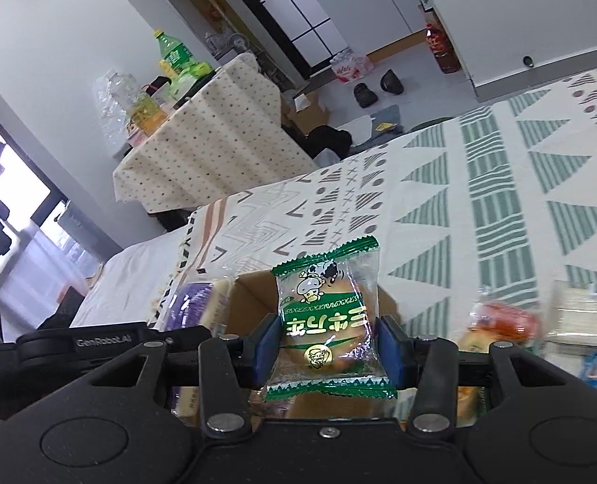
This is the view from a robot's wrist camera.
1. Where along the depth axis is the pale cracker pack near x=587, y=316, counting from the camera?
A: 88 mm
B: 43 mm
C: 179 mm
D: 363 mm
C
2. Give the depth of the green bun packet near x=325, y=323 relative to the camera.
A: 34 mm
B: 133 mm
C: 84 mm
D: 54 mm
B
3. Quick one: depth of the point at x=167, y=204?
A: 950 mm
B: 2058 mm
A
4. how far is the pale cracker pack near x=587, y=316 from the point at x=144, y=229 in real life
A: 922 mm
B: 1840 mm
B
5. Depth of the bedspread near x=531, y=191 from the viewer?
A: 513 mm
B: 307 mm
B
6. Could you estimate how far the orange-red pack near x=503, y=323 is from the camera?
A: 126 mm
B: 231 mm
B
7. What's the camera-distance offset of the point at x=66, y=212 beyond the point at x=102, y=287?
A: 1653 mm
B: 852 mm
B
